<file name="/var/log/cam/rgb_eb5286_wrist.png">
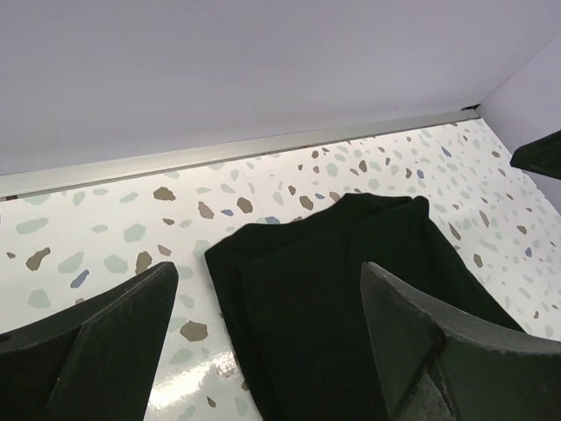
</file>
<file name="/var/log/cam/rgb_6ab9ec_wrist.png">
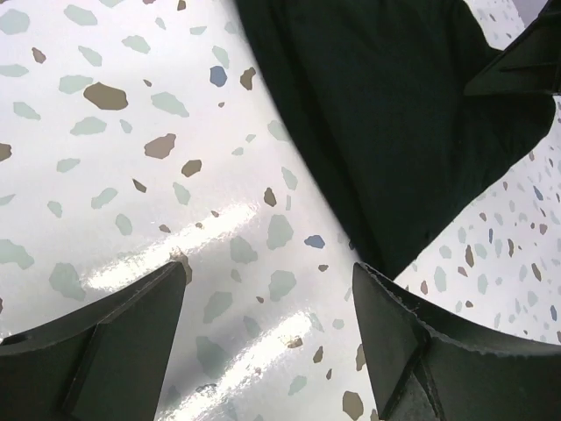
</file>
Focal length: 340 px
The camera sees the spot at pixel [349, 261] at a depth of 24.0 cm.
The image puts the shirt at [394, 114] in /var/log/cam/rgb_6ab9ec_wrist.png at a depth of 28.1 cm.
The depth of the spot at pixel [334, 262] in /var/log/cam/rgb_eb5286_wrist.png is 33.5 cm.
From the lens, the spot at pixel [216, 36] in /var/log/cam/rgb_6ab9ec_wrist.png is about 23.0 cm away.
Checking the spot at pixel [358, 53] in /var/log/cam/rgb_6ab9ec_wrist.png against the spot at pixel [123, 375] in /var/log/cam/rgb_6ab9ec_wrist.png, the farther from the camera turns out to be the spot at pixel [358, 53] in /var/log/cam/rgb_6ab9ec_wrist.png.
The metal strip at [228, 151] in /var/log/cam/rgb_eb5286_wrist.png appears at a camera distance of 37.2 cm.
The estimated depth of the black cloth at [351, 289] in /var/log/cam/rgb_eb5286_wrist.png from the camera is 32.7 cm.
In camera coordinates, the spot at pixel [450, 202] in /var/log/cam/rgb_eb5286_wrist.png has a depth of 46.8 cm.
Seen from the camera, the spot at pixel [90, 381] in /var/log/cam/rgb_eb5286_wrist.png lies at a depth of 8.1 cm.
